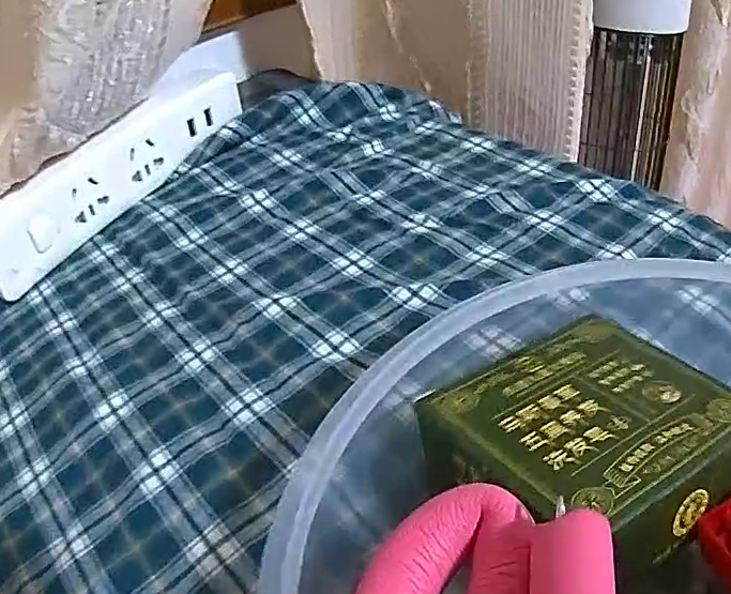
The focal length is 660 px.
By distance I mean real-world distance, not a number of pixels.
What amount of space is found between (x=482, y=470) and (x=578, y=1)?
0.393 metres

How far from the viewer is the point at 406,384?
0.570ft

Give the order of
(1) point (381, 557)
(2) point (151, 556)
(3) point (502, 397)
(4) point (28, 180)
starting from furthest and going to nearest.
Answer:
(4) point (28, 180) > (2) point (151, 556) > (3) point (502, 397) > (1) point (381, 557)

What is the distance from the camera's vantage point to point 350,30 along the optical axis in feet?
1.576

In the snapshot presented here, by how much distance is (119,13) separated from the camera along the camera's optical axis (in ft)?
0.929

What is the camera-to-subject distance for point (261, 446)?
0.666ft

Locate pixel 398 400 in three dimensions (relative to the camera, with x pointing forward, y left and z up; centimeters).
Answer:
(17.1, -0.9, -2.7)

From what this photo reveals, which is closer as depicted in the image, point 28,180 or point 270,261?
point 270,261

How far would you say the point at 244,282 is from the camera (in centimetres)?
27.8

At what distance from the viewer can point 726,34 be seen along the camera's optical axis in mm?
651

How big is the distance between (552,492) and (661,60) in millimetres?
507

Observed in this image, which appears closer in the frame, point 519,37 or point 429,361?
point 429,361

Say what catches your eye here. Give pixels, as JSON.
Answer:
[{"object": "clear plastic bowl", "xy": [681, 282]}]

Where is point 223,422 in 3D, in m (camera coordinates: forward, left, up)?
(0.215, 0.048, -0.040)

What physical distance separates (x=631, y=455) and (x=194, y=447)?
0.137 meters

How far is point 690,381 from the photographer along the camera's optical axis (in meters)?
0.152

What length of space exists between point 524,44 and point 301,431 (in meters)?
0.359

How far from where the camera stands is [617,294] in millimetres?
204
